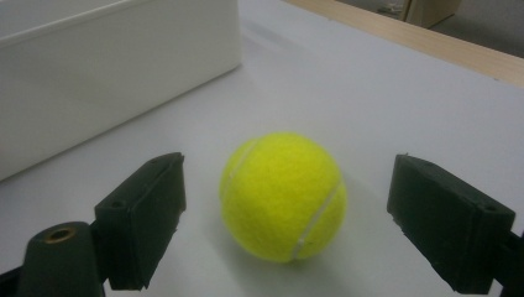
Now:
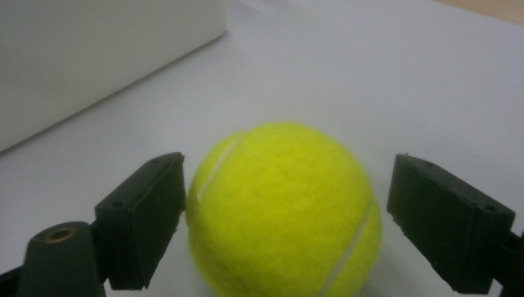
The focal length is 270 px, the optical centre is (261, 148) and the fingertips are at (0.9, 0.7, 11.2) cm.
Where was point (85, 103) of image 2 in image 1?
[127, 116]
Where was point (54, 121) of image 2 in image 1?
[101, 130]
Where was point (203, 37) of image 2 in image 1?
[222, 68]
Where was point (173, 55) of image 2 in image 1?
[198, 81]
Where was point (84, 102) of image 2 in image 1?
[126, 115]
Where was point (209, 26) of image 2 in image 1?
[227, 59]
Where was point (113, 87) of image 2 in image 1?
[149, 104]
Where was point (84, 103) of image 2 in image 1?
[126, 116]
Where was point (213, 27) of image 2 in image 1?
[230, 61]
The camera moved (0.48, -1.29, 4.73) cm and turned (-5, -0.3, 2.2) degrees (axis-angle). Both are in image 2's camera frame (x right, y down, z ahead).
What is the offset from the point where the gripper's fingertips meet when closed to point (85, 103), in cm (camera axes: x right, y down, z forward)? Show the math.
In image 1: (127, 116)
Lens distortion: small
Corrected for the turn = (127, 116) rotated by (5, 0.3, -2.2) degrees = (125, 97)
Shift in x = 125 − 85 = 40 px
Pixels from centre = 125 − 261 = -136 px
Depth = (focal length × move right − pixels from centre × move ahead) ÷ shift = (270 × 0.48 − (-136) × 4.73) ÷ 40 = (129.6 − (-643.28)) ÷ 40 = 772.88 ÷ 40 = 19.3 cm
Right of the camera = (x − centre x) × depth ÷ focal length = (85 − 261) × 19.3 ÷ 270 = -12.6 cm
Down from the camera = (y − centre y) × depth ÷ focal length = (103 − 148) × 19.3 ÷ 270 = -3.2 cm
Offset = (right, down, depth) − fingertips = (-12.6, -3.2, 19.3) − (0.9, 0.7, 11.2) = (-13.5, -3.9, 8.1) cm
Between the fingers? no
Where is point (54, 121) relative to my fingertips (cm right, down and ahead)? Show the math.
In image 1: (101, 130)
Lens distortion: small
Corrected for the turn = (101, 130) rotated by (5, 0.3, -2.2) degrees = (100, 112)
Shift in x = 100 − 54 = 46 px
Pixels from centre = 100 − 261 = -161 px
Depth = (focal length × move right − pixels from centre × move ahead) ÷ shift = (270 × 0.48 − (-161) × 4.73) ÷ 46 = (129.6 − (-761.53)) ÷ 46 = 891.13 ÷ 46 = 19.4 cm
Right of the camera = (x − centre x) × depth ÷ focal length = (54 − 261) × 19.4 ÷ 270 = -14.9 cm
Down from the camera = (y − centre y) × depth ÷ focal length = (121 − 148) × 19.4 ÷ 270 = -1.9 cm
Offset = (right, down, depth) − fingertips = (-14.9, -1.9, 19.4) − (0.9, 0.7, 11.2) = (-15.8, -2.6, 8.2) cm
Between the fingers? no
